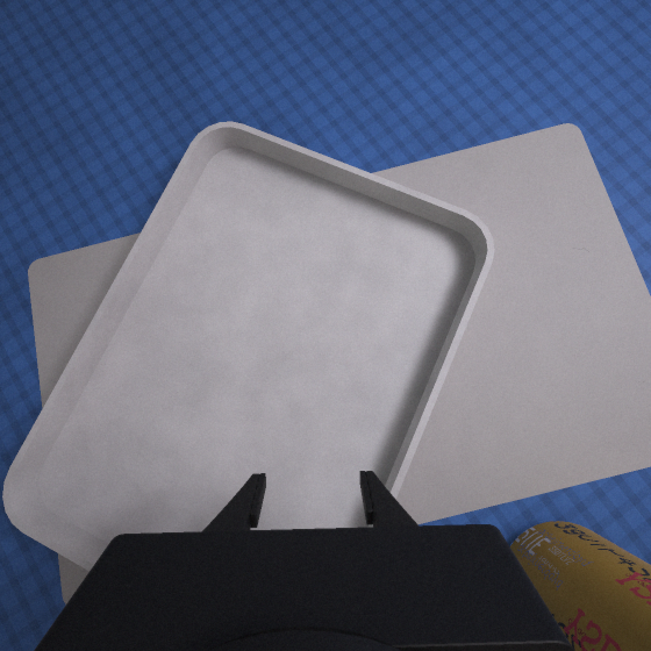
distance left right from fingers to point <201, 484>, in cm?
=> left: 7.3 centimeters
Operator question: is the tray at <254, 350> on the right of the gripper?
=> no
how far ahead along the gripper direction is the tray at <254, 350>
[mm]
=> about 98 millimeters
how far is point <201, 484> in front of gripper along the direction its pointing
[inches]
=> about 2.7 inches
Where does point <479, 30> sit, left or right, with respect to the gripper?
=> right
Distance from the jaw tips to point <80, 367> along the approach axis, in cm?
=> about 8.7 centimeters
